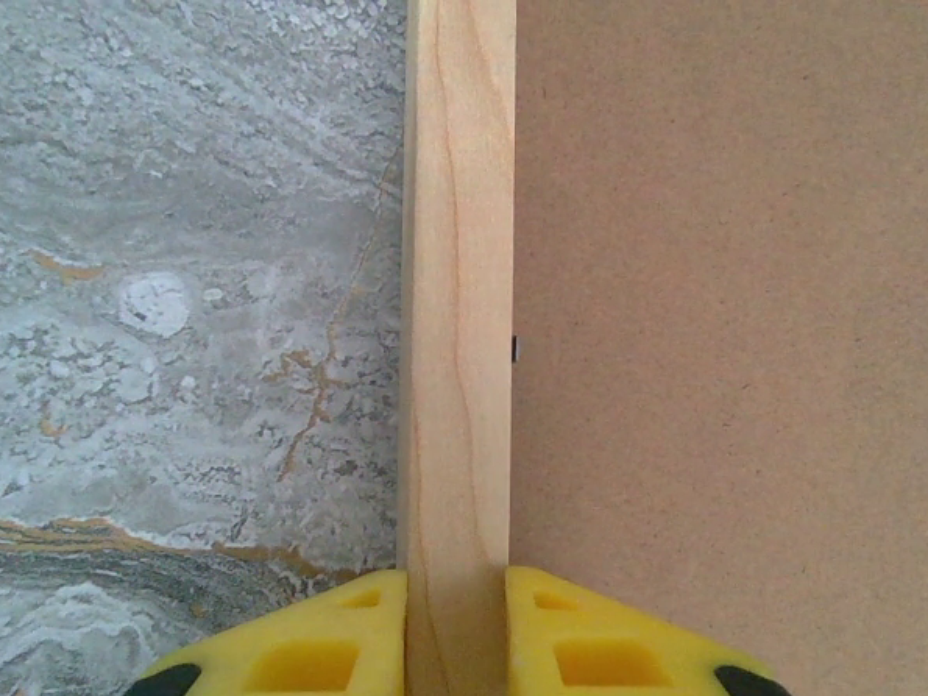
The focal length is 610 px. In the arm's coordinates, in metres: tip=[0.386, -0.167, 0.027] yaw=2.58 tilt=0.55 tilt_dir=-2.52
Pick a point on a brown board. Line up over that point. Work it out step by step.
Brown board: pixel (726, 375)
Spot straight below the gripper: (456, 605)
Error right in the image ≈ 0.052 m
Error up in the image ≈ 0.035 m
Image right, in the arm's axes = (cos(yaw), sin(yaw)) = (cos(2.58), sin(2.58)) = (-0.846, 0.533)
Image up, in the arm's axes = (-sin(yaw), cos(yaw)) = (-0.533, -0.846)
Move = error right × image right + error up × image up = 0.052 × (-0.846, 0.533) + 0.035 × (-0.533, -0.846) = (-0.063, -0.002) m
Target = tip + move = (0.386, -0.167) + (-0.063, -0.002) = (0.323, -0.169) m
Length of the move = √((-0.063)² + (-0.002)²) = 0.063 m
Lined up to begin with (within 0.02 m)? 0.063 ≥ 0.02, so no
